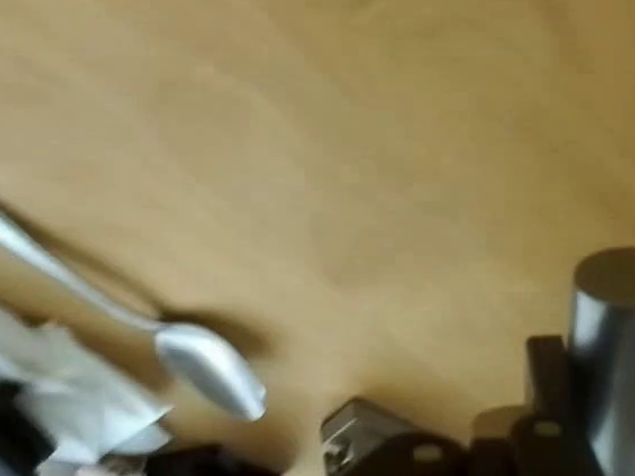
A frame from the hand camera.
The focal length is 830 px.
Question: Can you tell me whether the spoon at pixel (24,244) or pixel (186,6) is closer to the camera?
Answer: Pixel (186,6).

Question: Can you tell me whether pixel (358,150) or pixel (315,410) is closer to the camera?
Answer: Pixel (358,150).

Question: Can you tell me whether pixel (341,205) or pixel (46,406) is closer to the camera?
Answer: Pixel (341,205).

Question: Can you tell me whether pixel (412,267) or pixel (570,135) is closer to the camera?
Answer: Pixel (570,135).

